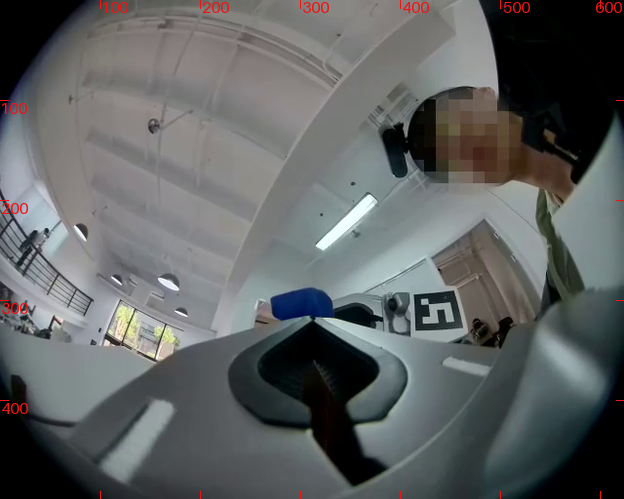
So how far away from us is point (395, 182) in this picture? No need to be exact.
2.3 metres
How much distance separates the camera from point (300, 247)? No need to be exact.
3.6 metres
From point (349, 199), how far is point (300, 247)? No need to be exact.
1.7 metres
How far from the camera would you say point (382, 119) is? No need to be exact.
1.3 metres
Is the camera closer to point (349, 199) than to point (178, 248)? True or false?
True
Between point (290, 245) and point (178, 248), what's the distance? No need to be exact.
3.0 metres
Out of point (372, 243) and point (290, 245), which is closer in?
Point (372, 243)
